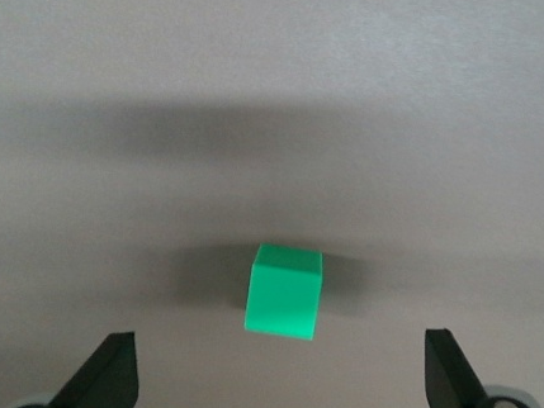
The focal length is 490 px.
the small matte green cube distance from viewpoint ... 24.7 centimeters
